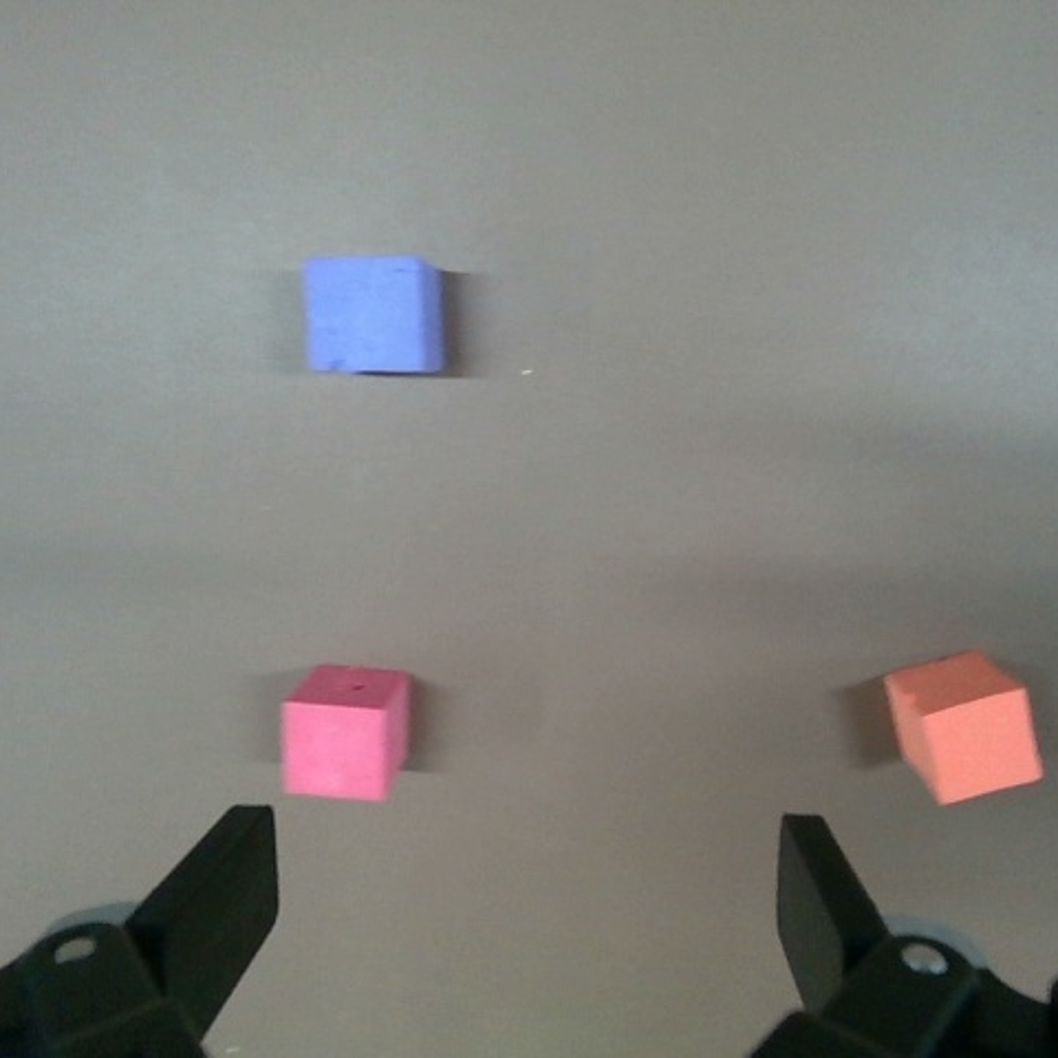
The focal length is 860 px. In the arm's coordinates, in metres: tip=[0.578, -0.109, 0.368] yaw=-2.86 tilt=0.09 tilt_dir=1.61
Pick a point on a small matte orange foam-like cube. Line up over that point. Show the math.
Small matte orange foam-like cube: pixel (964, 728)
Spot straight below the gripper: (578, 536)
Error right in the image ≈ 0.219 m
Error up in the image ≈ -0.105 m
Image right, in the arm's axes = (cos(yaw), sin(yaw)) = (cos(-2.86), sin(-2.86)) = (-0.961, -0.278)
Image up, in the arm's axes = (-sin(yaw), cos(yaw)) = (0.278, -0.961)
Move = error right × image right + error up × image up = 0.219 × (-0.961, -0.278) + (-0.105) × (0.278, -0.961) = (-0.240, 0.040) m
New position = tip + move = (0.578, -0.109) + (-0.240, 0.040) = (0.338, -0.069) m
Distance to move = √((-0.240)² + 0.040²) = 0.243 m
Lined up before moving (within 0.02 m)? 0.243 ≥ 0.02, so no
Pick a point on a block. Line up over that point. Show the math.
Block: pixel (347, 715)
Spot straight below the gripper: (578, 536)
Error right in the image ≈ -0.135 m
Error up in the image ≈ -0.094 m
Image right, in the arm's axes = (cos(yaw), sin(yaw)) = (cos(-2.86), sin(-2.86)) = (-0.961, -0.278)
Image up, in the arm's axes = (-sin(yaw), cos(yaw)) = (0.278, -0.961)
Move = error right × image right + error up × image up = -0.135 × (-0.961, -0.278) + (-0.094) × (0.278, -0.961) = (0.104, 0.128) m
New position = tip + move = (0.578, -0.109) + (0.104, 0.128) = (0.682, 0.019) m
Distance to move = √(0.104² + 0.128²) = 0.165 m
Lined up before moving (within 0.02 m)? 0.165 ≥ 0.02, so no
